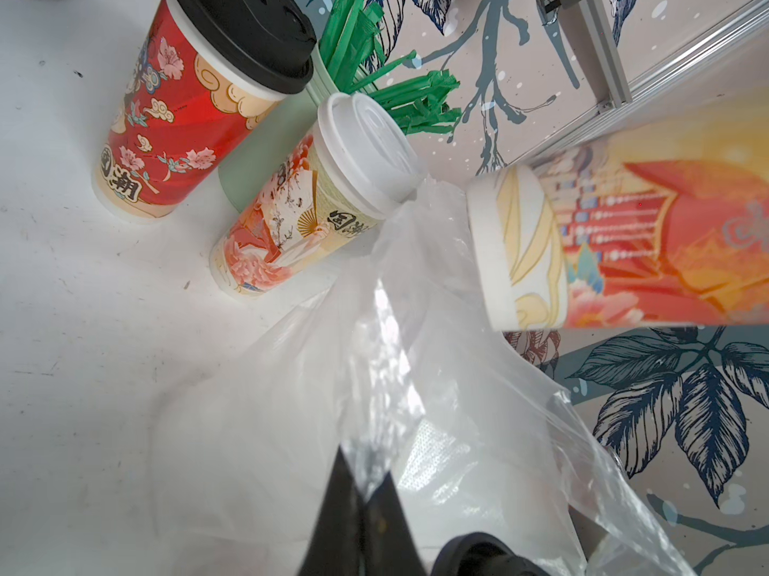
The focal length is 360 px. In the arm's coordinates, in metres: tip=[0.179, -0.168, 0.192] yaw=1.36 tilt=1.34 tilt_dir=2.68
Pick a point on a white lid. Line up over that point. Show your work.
White lid: at (378, 162)
Where the gripper would land: (96, 533)
Error right in the image ~ 0.022 m
Error up in the image ~ 0.151 m
Image right, in the arm's axes = (cos(yaw), sin(yaw)) = (cos(1.36), sin(1.36)) = (0.209, 0.978)
Image up, in the arm's axes = (-sin(yaw), cos(yaw)) = (-0.978, 0.209)
Move = error right * image right + error up * image up = 0.022 * (0.209, 0.978) + 0.151 * (-0.978, 0.209) = (-0.143, 0.053) m
New position = tip + move = (0.179, -0.168) + (-0.143, 0.053) = (0.036, -0.115) m
Length of the move = sqrt((-0.143)**2 + 0.053**2) = 0.153 m
Lined up already (within 0.02 m)? 0.153 >= 0.02, so no
